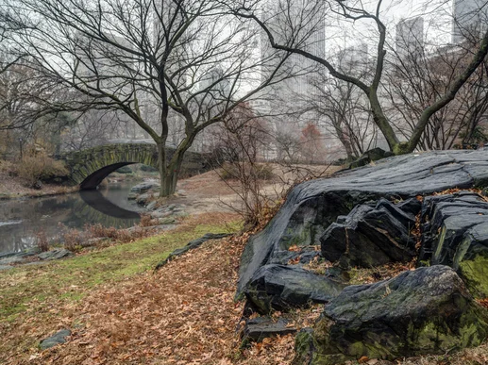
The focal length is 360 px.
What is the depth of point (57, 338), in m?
3.990
